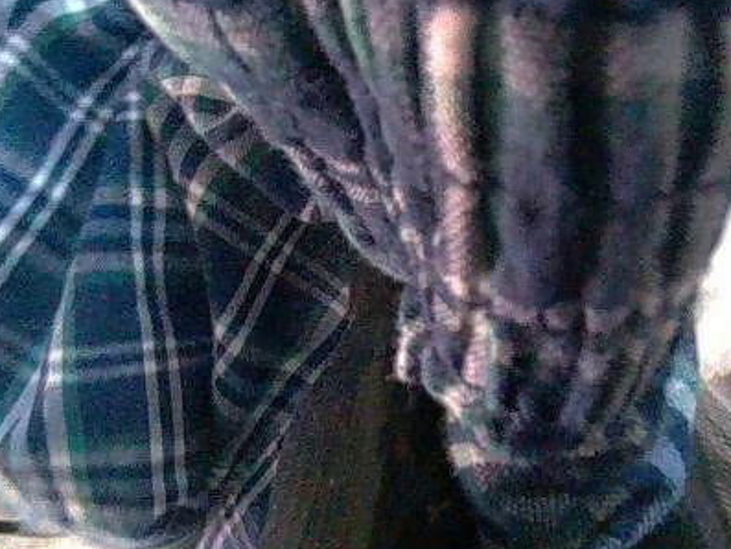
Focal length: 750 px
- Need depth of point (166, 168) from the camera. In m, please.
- About 0.107 m
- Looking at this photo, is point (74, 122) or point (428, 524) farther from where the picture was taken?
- Point (74, 122)
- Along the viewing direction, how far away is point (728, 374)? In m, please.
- About 0.694 m
